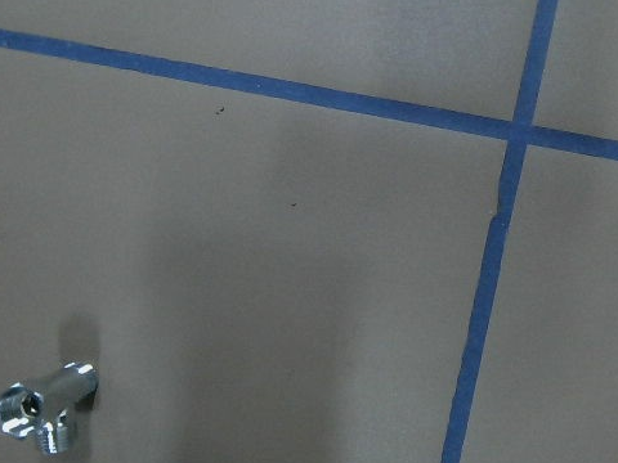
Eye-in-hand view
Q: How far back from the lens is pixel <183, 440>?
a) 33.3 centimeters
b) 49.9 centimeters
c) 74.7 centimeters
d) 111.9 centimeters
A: a
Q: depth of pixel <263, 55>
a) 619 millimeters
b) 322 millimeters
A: b
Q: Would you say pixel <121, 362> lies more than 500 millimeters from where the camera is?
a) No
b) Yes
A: a
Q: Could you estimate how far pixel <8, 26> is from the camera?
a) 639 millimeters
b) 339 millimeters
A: b
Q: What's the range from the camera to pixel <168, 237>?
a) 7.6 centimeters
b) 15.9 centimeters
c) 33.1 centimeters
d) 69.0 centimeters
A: c
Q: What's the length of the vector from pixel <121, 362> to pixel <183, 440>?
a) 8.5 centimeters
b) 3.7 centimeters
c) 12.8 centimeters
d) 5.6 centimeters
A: d
